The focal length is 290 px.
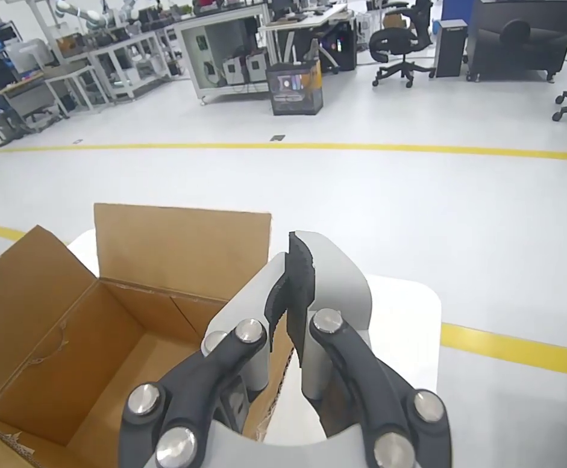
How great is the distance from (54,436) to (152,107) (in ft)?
13.953

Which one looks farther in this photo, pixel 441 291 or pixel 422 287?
pixel 441 291

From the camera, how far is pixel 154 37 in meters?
4.340

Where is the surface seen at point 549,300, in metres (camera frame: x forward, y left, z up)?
(1.056, -1.080, -0.264)

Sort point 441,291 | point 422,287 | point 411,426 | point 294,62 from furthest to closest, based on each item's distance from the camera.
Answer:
point 294,62
point 441,291
point 422,287
point 411,426

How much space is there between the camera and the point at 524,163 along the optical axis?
1.754 metres

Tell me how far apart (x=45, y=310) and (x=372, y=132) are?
7.983 feet

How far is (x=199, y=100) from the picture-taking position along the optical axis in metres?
3.737

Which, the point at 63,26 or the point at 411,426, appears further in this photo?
the point at 63,26

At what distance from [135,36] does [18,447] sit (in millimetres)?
5243

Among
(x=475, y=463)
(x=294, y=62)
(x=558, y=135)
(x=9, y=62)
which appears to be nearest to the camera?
(x=475, y=463)

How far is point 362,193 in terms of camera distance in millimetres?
1782

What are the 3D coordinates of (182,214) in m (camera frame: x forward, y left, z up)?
(0.387, 0.135, 0.026)

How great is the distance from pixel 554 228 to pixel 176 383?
186.7cm

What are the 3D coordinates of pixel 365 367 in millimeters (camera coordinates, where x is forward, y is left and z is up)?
(72, -21, -35)

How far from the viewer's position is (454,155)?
1943 mm

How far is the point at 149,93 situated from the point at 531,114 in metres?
4.799

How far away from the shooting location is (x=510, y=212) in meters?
1.457

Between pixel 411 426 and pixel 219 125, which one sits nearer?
pixel 411 426

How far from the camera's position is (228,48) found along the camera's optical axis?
3263mm

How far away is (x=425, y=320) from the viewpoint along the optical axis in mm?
463

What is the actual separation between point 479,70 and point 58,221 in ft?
13.197

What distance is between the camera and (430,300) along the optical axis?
48.9 cm
